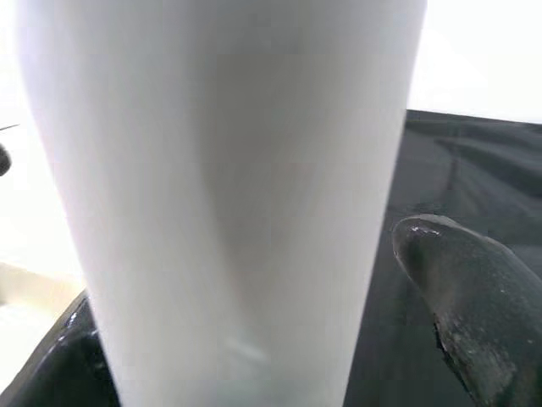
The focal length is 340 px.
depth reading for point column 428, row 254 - 8 cm
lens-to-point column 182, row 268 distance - 6 cm
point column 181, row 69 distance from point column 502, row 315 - 8 cm
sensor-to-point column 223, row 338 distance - 6 cm
